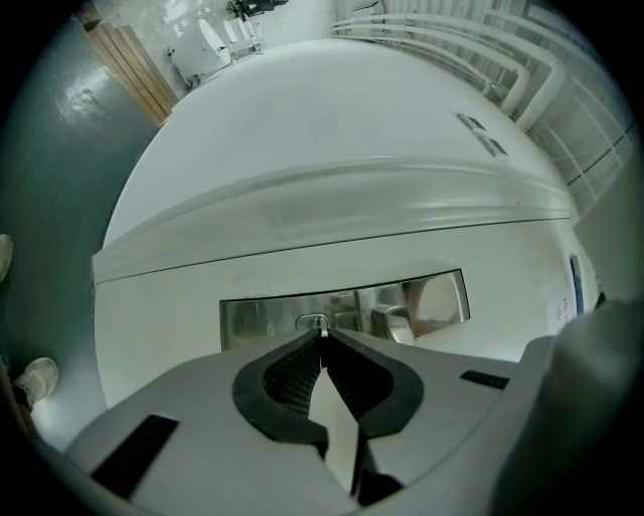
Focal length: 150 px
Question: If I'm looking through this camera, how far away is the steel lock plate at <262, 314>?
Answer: 167 millimetres

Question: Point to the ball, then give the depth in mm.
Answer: can't see any ball

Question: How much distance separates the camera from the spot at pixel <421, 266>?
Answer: 168 millimetres

